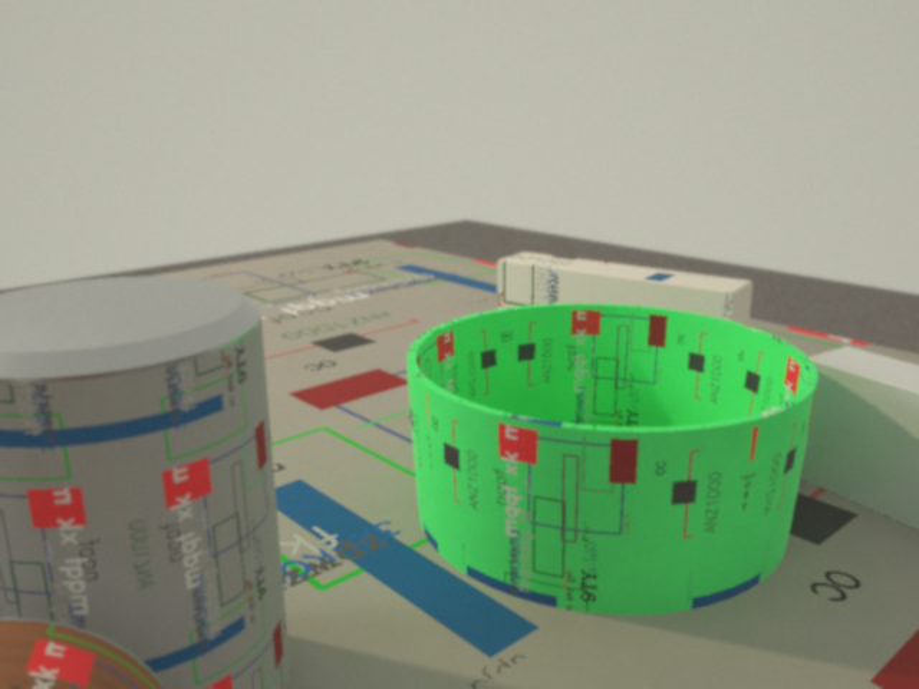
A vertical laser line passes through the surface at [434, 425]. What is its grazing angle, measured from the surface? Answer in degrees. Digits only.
3
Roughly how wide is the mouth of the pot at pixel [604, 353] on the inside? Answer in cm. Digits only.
13.9
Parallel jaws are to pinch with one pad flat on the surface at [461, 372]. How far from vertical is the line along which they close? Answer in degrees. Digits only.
87
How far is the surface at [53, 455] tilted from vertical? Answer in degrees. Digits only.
0
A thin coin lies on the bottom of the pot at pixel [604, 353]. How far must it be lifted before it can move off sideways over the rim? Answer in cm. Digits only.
5.7
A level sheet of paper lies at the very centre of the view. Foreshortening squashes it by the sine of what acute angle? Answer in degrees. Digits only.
17
